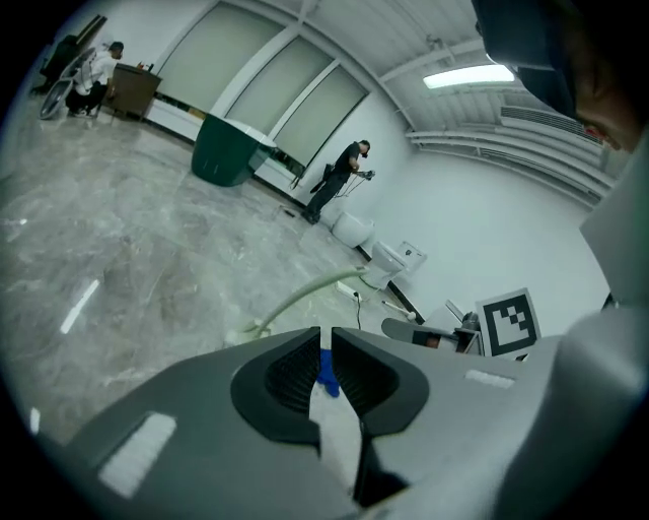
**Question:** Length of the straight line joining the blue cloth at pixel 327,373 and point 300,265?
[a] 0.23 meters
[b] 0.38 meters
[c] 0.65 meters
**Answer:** [c] 0.65 meters

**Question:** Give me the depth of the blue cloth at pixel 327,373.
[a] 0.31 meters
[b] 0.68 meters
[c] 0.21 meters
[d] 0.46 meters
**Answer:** [d] 0.46 meters

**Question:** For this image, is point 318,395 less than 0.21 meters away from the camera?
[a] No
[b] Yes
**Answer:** [a] No

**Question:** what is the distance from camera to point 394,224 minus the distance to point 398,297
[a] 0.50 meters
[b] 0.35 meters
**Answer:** [a] 0.50 meters

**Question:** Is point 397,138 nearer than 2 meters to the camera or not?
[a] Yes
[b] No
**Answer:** [b] No

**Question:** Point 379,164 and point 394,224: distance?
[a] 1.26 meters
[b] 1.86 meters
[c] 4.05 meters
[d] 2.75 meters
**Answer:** [a] 1.26 meters

